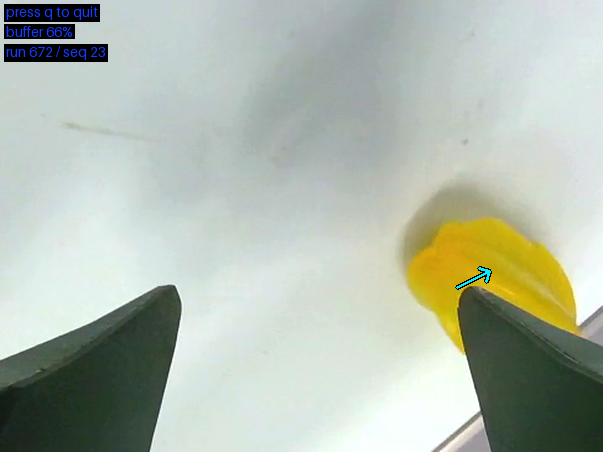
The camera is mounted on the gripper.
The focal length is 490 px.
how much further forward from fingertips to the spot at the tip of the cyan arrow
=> ~5.3 cm
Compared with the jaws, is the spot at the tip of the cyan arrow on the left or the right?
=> Right
